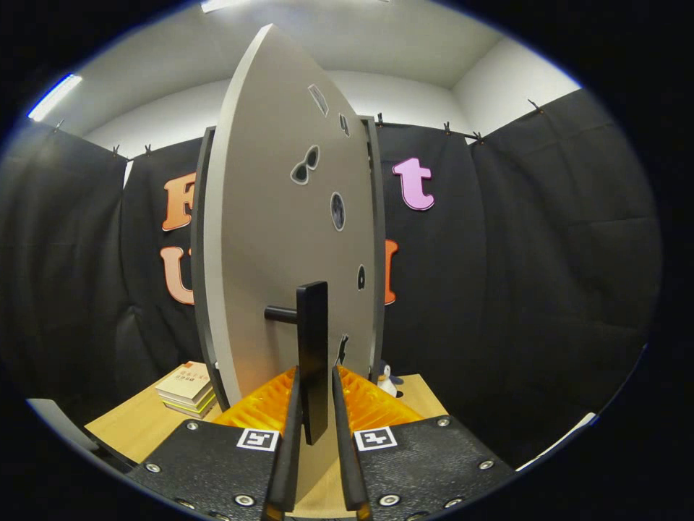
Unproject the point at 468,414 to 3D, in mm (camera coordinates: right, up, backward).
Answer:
(757, -1003, -959)

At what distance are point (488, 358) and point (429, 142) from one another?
1.29 metres

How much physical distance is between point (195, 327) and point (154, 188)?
85.6 centimetres

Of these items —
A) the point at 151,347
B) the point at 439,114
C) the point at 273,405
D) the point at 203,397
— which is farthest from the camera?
the point at 439,114

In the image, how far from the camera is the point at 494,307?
986 millimetres

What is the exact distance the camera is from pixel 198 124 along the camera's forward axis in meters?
1.09

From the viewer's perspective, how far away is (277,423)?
74 mm

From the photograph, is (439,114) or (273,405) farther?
(439,114)

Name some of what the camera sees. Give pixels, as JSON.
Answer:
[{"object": "light wooden table", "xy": [140, 427]}, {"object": "shoe cabinet door", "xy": [263, 239]}]

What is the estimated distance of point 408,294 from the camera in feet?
3.27

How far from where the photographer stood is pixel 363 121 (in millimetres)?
439

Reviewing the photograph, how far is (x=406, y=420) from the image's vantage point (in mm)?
74

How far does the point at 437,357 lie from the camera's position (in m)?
1.00

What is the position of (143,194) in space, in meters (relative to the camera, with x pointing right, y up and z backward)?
(-1.060, 0.428, -0.864)

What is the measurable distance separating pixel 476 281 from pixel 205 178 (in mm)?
1139

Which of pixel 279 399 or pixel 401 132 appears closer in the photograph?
pixel 279 399

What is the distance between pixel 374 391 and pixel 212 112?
6.004 ft

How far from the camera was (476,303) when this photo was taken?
3.322ft
